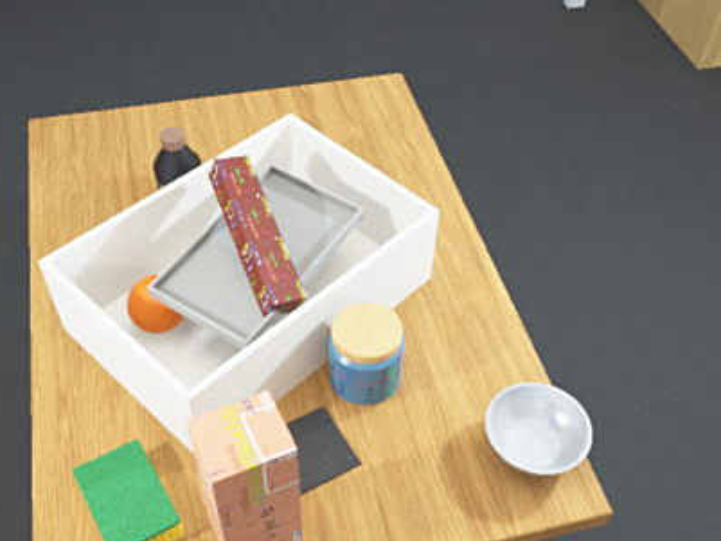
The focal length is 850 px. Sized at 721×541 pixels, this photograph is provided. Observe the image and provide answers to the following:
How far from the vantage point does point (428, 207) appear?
3.349ft

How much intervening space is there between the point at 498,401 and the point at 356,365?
168 mm

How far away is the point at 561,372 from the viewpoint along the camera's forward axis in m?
1.757

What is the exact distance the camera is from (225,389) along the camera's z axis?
2.855 ft

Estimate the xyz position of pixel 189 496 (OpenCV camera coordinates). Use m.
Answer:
(-0.180, 0.239, 0.888)

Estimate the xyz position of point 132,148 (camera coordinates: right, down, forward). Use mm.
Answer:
(-337, -180, 1264)

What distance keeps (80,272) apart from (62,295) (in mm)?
45

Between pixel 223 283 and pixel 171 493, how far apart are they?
245 millimetres

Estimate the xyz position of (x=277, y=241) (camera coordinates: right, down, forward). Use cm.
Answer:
(-9.4, -3.3, 97.0)

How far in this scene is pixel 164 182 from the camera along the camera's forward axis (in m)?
1.070

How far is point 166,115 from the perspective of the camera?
51.86 inches

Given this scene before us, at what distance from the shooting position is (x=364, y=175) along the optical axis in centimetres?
107.5

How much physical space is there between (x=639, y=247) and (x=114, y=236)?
1.390 m

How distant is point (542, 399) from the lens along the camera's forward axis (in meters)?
0.957

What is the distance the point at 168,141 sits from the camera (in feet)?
3.414

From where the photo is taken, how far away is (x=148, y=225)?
1034 millimetres
